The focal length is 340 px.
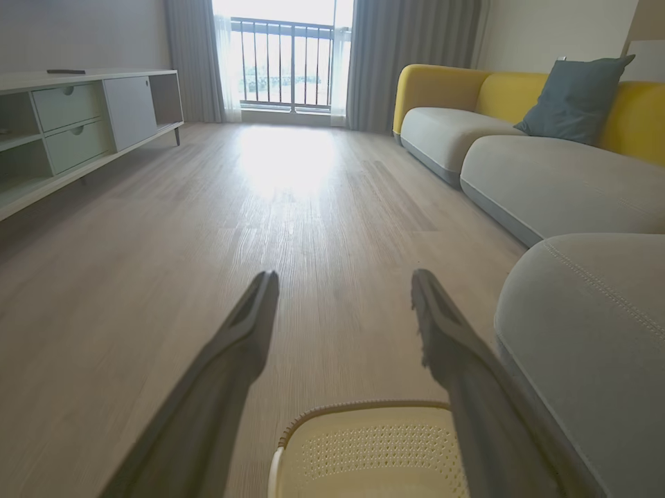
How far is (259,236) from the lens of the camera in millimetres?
1269

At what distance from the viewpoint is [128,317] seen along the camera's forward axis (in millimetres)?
873

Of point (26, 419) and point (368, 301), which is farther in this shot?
point (368, 301)

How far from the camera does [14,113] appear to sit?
1061 mm

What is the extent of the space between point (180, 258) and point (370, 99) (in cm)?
271.5

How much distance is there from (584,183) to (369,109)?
8.611 feet

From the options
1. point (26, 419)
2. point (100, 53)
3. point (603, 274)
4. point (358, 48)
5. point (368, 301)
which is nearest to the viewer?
point (603, 274)

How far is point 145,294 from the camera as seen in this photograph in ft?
3.120

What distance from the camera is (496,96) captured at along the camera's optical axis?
7.300 feet

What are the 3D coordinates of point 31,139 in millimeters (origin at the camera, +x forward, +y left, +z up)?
(1086, 951, 347)

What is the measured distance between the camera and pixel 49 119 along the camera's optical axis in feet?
3.768

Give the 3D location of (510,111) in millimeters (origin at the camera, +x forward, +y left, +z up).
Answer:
(2062, -1137, 888)

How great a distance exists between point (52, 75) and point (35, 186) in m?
0.469

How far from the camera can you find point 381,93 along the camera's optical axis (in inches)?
125.95

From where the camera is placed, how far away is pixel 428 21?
2940 millimetres

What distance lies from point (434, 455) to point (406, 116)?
96.15 inches

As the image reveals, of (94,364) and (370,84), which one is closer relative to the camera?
(94,364)

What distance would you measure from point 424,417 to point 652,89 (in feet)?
5.354

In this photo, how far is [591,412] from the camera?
0.454 metres

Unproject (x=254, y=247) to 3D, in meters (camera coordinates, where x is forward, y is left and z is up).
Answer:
(1.202, 0.270, 0.007)

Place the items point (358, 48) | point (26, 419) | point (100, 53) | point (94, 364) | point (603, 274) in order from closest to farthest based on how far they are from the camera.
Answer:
point (603, 274), point (26, 419), point (94, 364), point (100, 53), point (358, 48)

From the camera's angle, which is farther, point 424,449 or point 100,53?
point 100,53

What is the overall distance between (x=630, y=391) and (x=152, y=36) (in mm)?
3292
